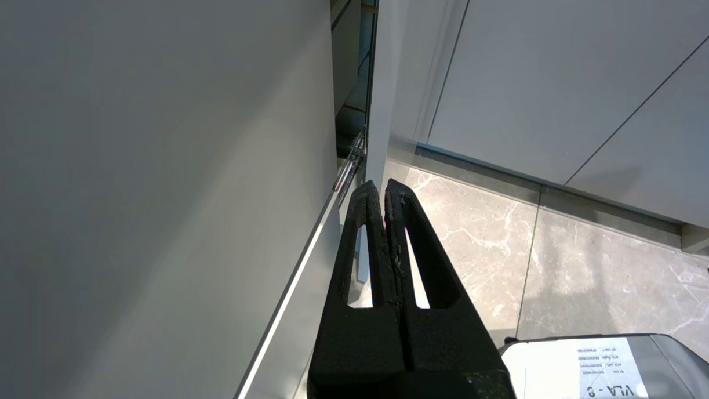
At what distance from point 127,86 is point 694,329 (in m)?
1.097

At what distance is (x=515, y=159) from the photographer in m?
0.852

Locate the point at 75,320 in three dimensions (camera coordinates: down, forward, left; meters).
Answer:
(0.043, 0.129, 0.099)

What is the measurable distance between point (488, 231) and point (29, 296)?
916 mm

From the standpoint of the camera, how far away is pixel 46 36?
0.311 ft

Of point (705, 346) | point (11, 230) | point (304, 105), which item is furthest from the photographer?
point (705, 346)

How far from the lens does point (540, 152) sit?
2.648ft

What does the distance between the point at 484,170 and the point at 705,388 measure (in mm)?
606

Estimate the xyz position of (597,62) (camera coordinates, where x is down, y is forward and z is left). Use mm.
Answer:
(-217, 602, -383)

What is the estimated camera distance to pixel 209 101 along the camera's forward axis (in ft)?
0.548

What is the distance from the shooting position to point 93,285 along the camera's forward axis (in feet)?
0.433

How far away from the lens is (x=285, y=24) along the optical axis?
0.215 metres

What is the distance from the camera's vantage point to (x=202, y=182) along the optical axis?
0.590ft

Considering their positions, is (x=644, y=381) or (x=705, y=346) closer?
(x=644, y=381)

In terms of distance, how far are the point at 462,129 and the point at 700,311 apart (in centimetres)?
64.9

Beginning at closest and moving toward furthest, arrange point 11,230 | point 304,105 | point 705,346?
point 11,230 → point 304,105 → point 705,346

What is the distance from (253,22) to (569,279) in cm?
91.5

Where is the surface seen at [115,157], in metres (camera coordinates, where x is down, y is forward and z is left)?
(-0.014, 0.126, 0.082)

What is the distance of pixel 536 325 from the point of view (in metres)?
0.822

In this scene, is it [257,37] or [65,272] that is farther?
[257,37]

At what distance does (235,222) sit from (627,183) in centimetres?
85.0

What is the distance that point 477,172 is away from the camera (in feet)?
3.271

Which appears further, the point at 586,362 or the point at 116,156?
the point at 586,362
